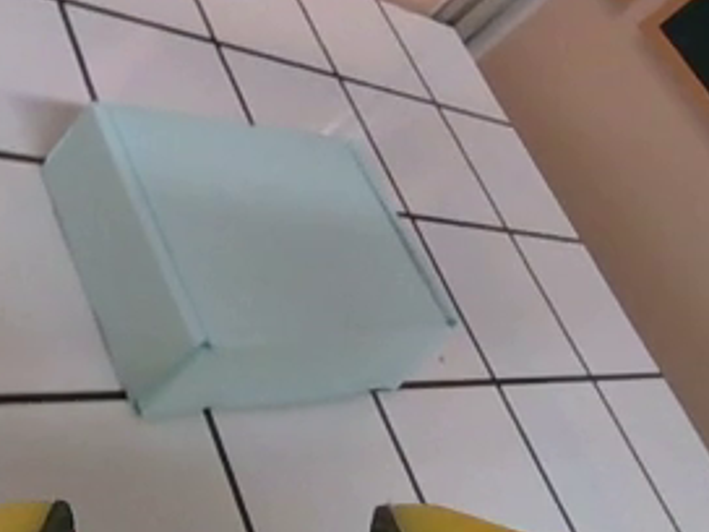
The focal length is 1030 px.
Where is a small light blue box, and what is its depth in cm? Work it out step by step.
Location: (251, 272)
Edge pixels: (198, 118), (307, 401)
Apparent size = √((307 - 198)² + (401 - 118)²) = 303 px
True size ≈ 11.7 cm
Distance = focal length · true size / apparent size = 1030 · 11.7 / 303 = 39.8 cm
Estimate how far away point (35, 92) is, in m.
0.423
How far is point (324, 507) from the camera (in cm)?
38.1
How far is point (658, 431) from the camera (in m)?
0.589
